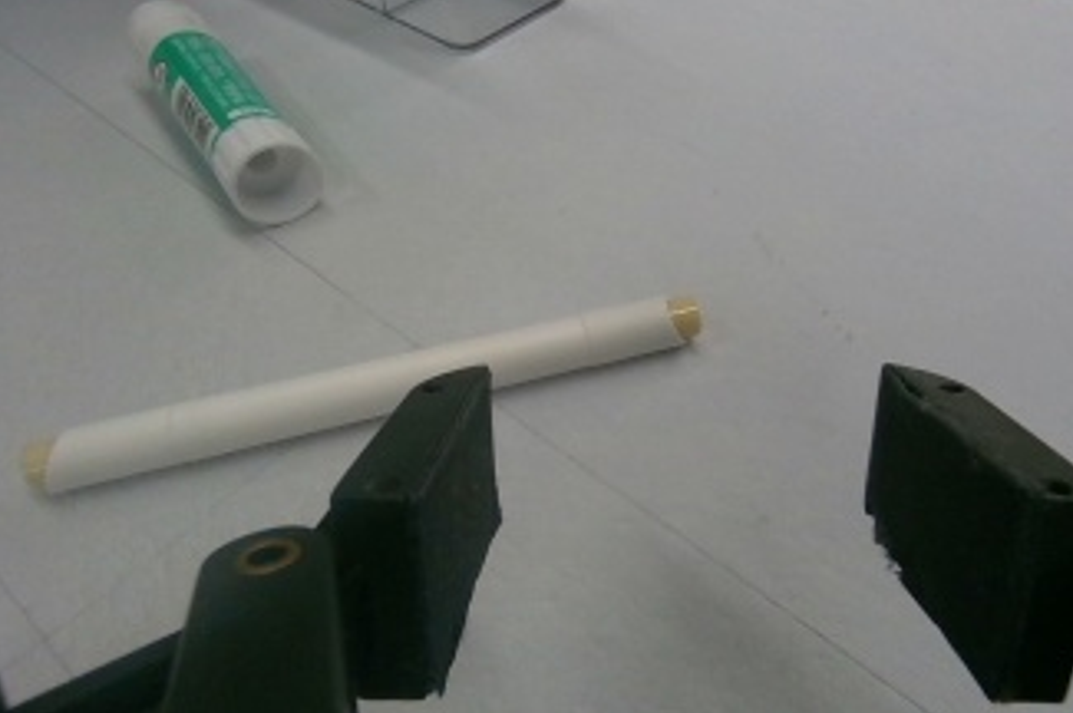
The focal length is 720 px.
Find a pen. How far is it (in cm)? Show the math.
Position in the image: (358, 391)
Edge pixels: (27, 470), (702, 312)
Size in pixels = √((702 − 27)² + (470 − 312)²) = 693 px
Actual size ≈ 14.6 cm
Distance = focal length × actual size ÷ size in pixels = 720 × 14.6 ÷ 693 = 15.2 cm
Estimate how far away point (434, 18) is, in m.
0.271
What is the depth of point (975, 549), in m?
0.077
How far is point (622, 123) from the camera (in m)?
0.235
